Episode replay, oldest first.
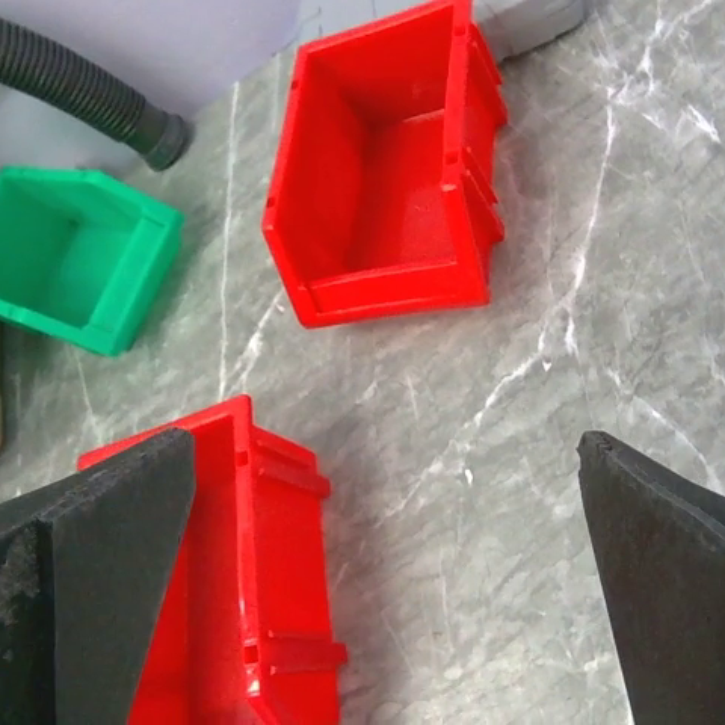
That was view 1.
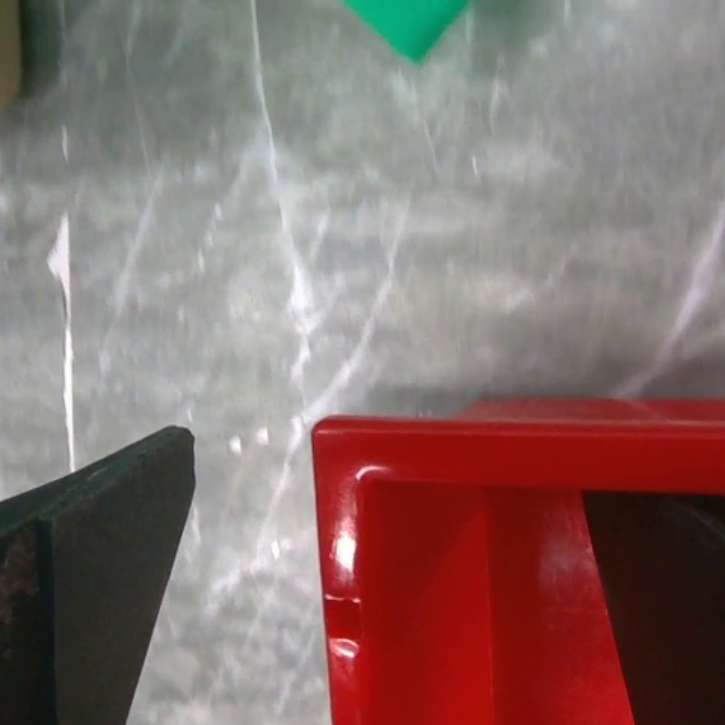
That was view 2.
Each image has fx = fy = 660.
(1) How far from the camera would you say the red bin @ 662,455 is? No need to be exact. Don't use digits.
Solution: ten centimetres
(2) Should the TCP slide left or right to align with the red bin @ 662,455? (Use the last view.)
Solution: right
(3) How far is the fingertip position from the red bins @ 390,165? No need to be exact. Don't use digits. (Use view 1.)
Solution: thirty-four centimetres
